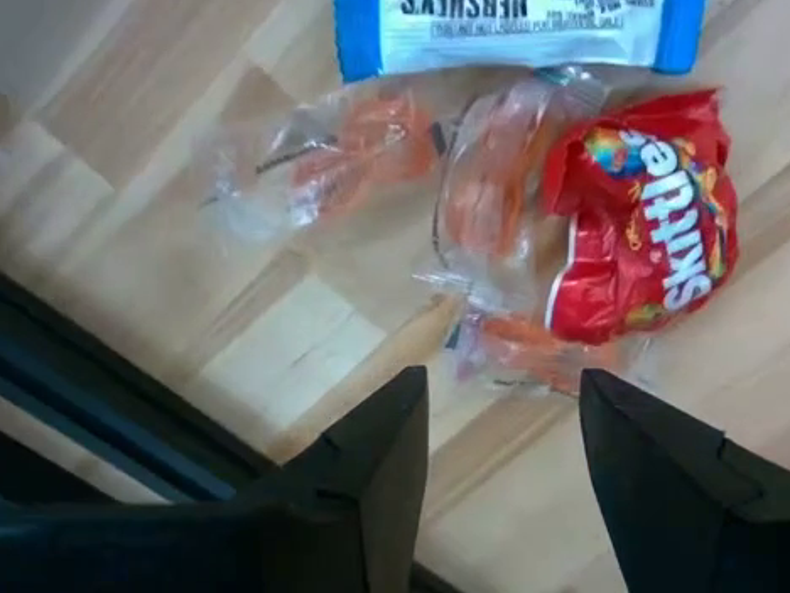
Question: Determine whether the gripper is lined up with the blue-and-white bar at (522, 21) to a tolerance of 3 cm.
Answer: nope

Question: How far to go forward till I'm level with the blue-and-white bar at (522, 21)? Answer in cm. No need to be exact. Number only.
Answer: 5

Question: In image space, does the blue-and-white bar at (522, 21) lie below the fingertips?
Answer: nope

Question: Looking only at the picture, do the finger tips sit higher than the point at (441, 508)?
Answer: yep

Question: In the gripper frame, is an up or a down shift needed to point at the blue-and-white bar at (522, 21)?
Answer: up

